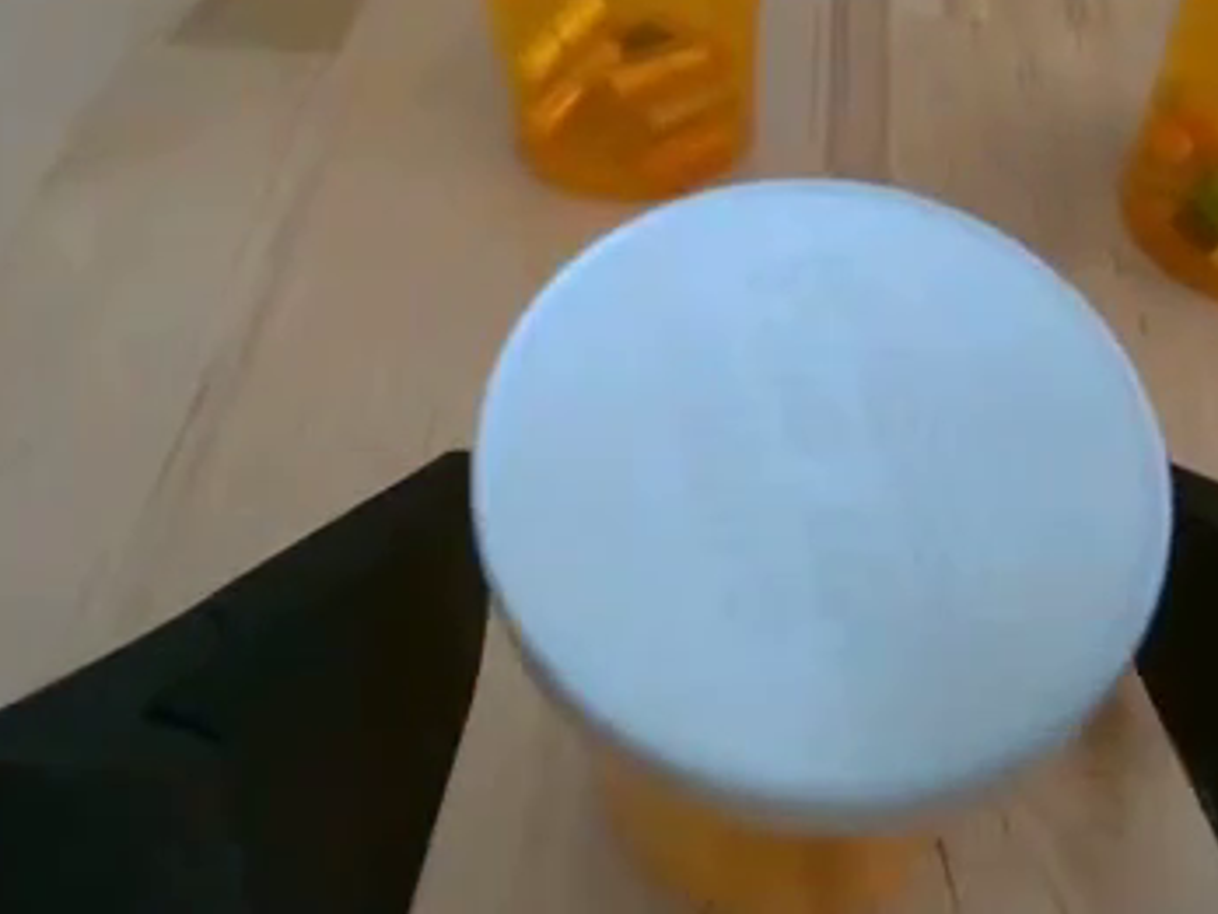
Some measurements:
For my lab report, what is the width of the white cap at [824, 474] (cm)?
Close to 4.4 centimeters.
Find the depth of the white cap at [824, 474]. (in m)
It's about 0.073 meters away.
